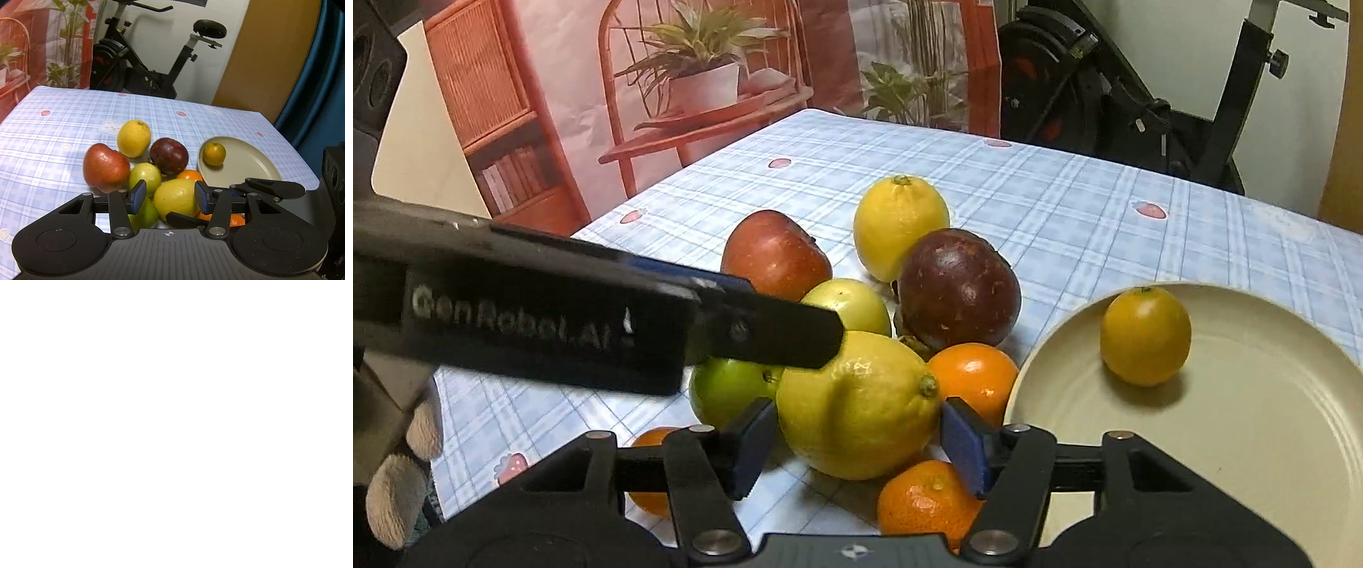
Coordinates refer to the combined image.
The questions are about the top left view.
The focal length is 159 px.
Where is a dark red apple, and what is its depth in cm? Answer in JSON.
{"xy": [169, 155], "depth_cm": 20.6}
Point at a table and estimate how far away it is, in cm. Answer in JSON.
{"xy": [54, 120], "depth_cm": 25.8}
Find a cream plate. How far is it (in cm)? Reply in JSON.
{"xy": [254, 159], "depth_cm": 32.1}
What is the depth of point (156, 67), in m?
1.108
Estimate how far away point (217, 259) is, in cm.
4.2
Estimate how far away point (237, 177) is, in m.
0.273
